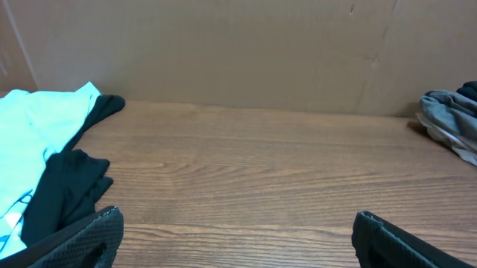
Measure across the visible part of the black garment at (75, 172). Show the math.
Real size: about 9.0 cm
Edges: (50, 157), (105, 191)
Size in the image = sqrt((105 - 50)^2 + (191 - 157)^2) = 65 px
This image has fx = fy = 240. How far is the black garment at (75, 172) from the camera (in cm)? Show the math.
Depth = focal length * real size / size in the image = 240 * 9.0 / 65 = 33.2 cm
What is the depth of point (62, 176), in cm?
30.7
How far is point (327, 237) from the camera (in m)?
0.299
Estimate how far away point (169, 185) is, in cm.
35.0
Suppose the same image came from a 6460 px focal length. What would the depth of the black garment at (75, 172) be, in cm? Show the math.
Depth = focal length * real size / size in the image = 6460 * 9.0 / 65 = 894.5 cm
